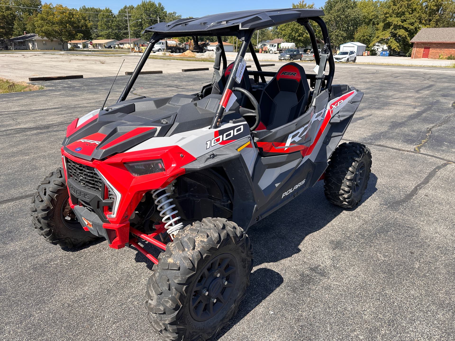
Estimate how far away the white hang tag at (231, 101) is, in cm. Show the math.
Edge pixels: (234, 93), (226, 111)
Real size ≈ 15.4 cm
Apparent size = √((234 − 226)² + (111 − 93)²) = 20 px
Focal length ≈ 340 px
Distance from the camera = focal length × real size ÷ apparent size = 340 × 15.4 ÷ 20 = 261.8 cm
